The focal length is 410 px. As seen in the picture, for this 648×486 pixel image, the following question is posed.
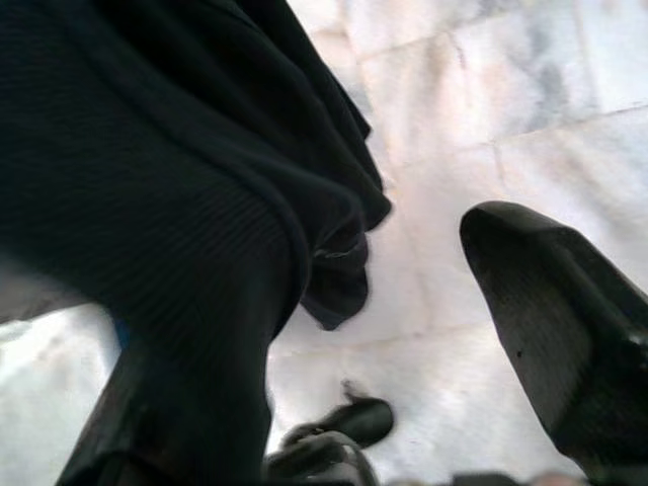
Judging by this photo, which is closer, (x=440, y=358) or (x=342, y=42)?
(x=440, y=358)

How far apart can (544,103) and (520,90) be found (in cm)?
5.0

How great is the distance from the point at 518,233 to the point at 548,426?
0.111 feet

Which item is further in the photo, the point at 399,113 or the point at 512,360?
the point at 399,113

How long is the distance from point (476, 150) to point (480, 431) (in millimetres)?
477

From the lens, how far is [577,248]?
0.07 meters

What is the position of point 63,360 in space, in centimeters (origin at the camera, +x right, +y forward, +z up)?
(-46.5, 71.9, -21.4)

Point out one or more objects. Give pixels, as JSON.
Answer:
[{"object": "cloth", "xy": [182, 232]}]

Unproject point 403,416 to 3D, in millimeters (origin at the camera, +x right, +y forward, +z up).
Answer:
(121, 643, -278)

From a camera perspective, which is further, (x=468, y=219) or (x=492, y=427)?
(x=492, y=427)

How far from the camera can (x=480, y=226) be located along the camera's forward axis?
3.70 inches

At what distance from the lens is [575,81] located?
758 millimetres

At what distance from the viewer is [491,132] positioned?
76.1 cm

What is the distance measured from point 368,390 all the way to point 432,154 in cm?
44.0

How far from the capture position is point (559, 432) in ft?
0.22

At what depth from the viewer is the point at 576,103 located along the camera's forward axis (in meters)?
0.74

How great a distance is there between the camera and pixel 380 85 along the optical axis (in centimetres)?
84.5

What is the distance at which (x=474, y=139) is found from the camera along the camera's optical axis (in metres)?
0.76
